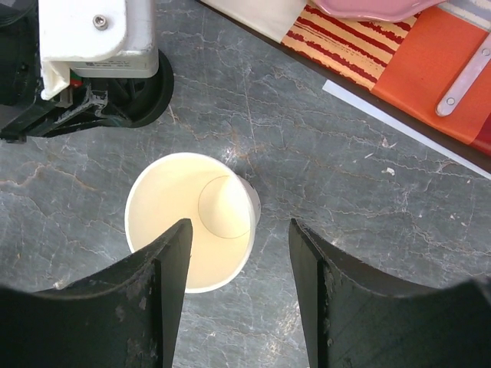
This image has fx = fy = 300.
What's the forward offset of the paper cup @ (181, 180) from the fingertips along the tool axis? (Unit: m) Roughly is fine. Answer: About 0.07 meters.
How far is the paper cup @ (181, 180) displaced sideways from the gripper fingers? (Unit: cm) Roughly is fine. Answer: From here, 5 centimeters to the left.
